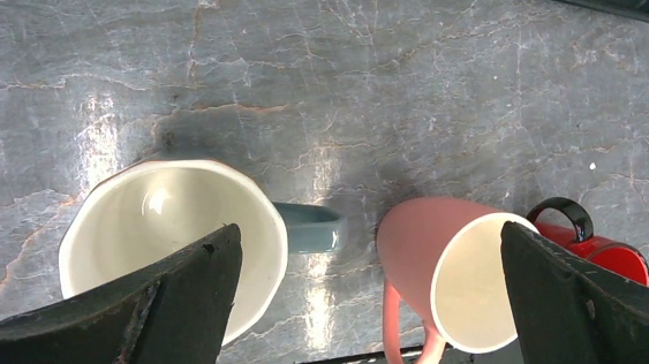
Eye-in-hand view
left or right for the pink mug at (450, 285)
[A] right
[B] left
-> A
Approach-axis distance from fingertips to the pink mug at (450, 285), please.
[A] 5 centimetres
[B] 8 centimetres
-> A
